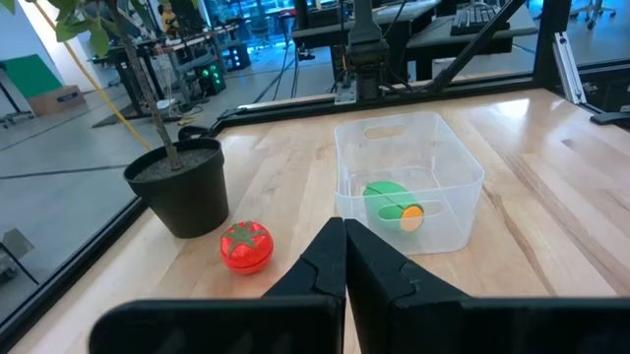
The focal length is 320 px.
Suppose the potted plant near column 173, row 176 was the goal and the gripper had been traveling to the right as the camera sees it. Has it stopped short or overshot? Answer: Overshot.
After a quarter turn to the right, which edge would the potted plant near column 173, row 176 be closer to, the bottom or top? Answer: Top.
